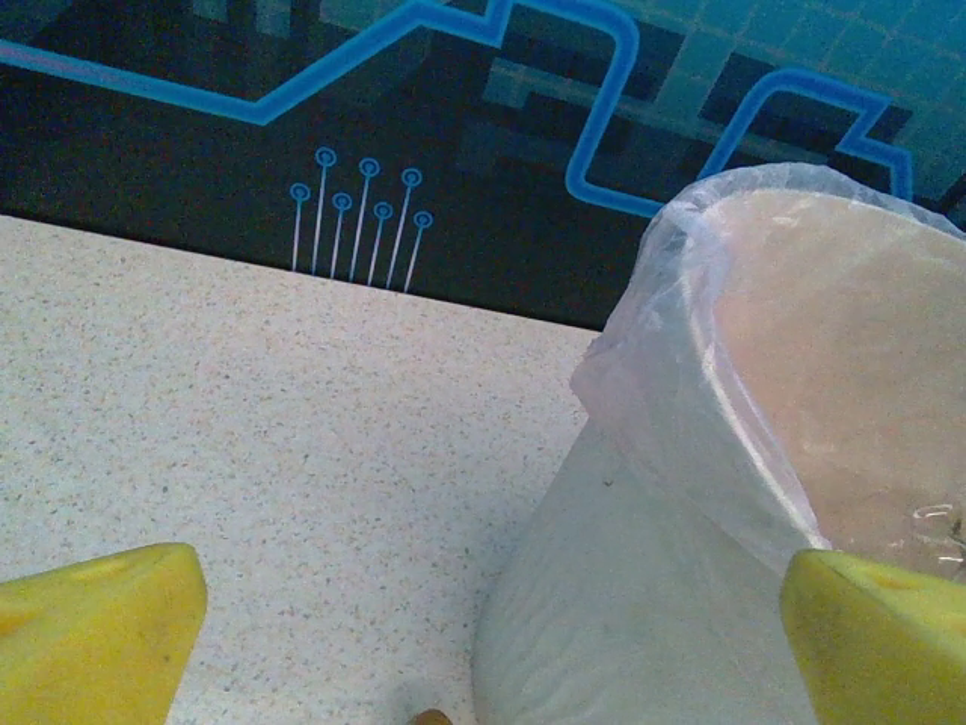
To be level with the bin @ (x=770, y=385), the gripper must still advance 24 cm.
The left/right gap between the gripper fingers and the bin measures 16 cm to the right.
